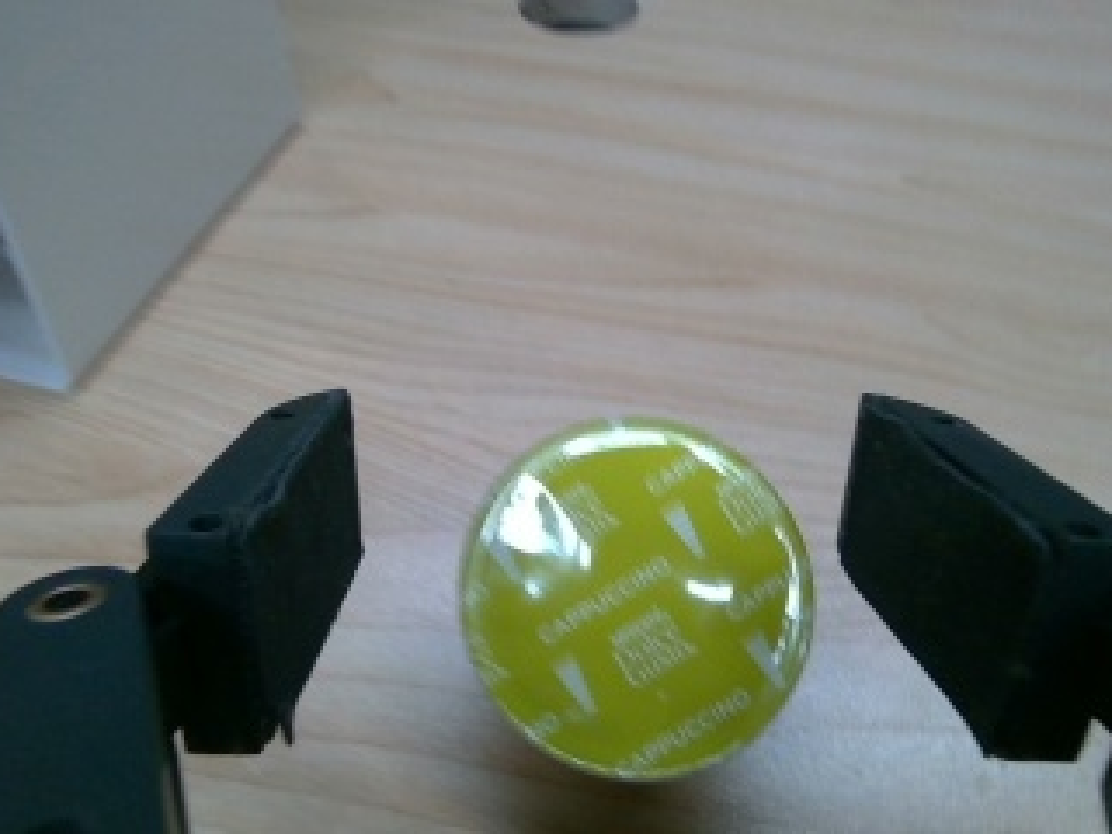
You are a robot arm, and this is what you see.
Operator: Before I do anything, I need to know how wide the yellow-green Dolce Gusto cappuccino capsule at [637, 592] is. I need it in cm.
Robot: approx. 5.0 centimeters
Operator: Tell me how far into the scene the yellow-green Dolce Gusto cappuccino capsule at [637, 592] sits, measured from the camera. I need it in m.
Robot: approx. 0.106 meters
